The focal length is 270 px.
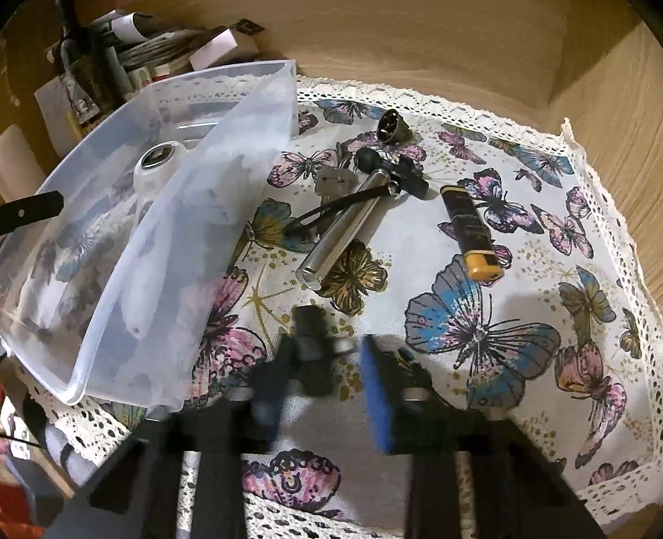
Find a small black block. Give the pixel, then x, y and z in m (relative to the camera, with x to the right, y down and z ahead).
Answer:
(312, 337), at (-0.009, 0.031, 0.121)

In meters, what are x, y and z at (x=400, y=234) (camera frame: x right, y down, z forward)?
(0.043, -0.022, 0.166)

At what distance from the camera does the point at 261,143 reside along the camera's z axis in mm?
167

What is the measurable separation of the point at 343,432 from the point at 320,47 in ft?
1.375

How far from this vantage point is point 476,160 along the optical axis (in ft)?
0.722

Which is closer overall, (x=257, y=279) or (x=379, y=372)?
(x=379, y=372)

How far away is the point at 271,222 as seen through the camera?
16.9cm

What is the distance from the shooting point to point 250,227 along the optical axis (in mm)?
167

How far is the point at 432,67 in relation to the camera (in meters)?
0.275

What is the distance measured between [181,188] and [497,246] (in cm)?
18.6

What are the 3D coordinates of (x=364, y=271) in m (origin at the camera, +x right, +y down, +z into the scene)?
(0.019, 0.001, 0.150)

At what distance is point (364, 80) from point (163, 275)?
1.214ft

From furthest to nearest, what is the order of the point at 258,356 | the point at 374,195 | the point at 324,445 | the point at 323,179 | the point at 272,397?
the point at 323,179
the point at 374,195
the point at 258,356
the point at 324,445
the point at 272,397

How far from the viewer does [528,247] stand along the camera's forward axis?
16.2cm

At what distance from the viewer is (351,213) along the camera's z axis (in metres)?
0.161

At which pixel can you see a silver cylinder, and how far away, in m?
(345, 232), 0.154 m

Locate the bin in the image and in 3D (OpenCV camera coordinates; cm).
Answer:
(261, 73), at (-5.8, -16.8, 18.3)

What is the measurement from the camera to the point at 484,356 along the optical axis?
119 millimetres

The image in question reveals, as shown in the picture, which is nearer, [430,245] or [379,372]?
[379,372]

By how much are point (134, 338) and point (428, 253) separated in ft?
0.509
